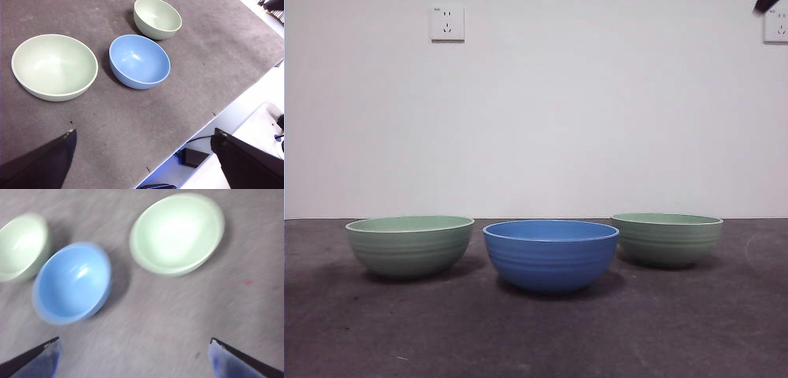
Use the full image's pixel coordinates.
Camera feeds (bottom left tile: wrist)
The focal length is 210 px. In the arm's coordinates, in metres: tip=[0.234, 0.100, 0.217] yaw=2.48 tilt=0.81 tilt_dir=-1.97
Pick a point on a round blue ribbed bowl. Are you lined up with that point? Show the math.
Round blue ribbed bowl: pixel (72, 282)
Going straight down, the gripper lands at: (170, 371)
Error right in the picture ≈ -0.181 m
Error up in the picture ≈ 0.169 m
Picture right, in the arm's axes = (cos(yaw), sin(yaw)) = (cos(2.48), sin(2.48)) = (-0.789, 0.614)
Picture up, in the arm's axes = (-sin(yaw), cos(yaw)) = (-0.614, -0.789)
Move = error right × picture right + error up × picture up = -0.181 × (-0.789, 0.614) + 0.169 × (-0.614, -0.789) = (0.039, -0.244) m
New position = tip + move = (0.234, 0.100) + (0.039, -0.244) = (0.273, -0.144) m
Length of the move = √(0.039² + (-0.244)²) = 0.247 m
Lined up (within 0.02 m)? 0.247 ≥ 0.02, so no
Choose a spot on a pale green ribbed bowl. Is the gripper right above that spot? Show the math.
Pale green ribbed bowl: pixel (177, 234)
Going straight down, the gripper lands at: (170, 371)
Error right in the picture ≈ 0.027 m
Error up in the picture ≈ 0.235 m
Picture right, in the arm's axes = (cos(yaw), sin(yaw)) = (cos(2.48), sin(2.48)) = (-0.789, 0.614)
Picture up, in the arm's axes = (-sin(yaw), cos(yaw)) = (-0.614, -0.789)
Move = error right × picture right + error up × picture up = 0.027 × (-0.789, 0.614) + 0.235 × (-0.614, -0.789) = (-0.166, -0.169) m
New position = tip + move = (0.234, 0.100) + (-0.166, -0.169) = (0.068, -0.069) m
Length of the move = √((-0.166)² + (-0.169)²) = 0.237 m
Lined up (within 0.02 m)? 0.237 ≥ 0.02, so no
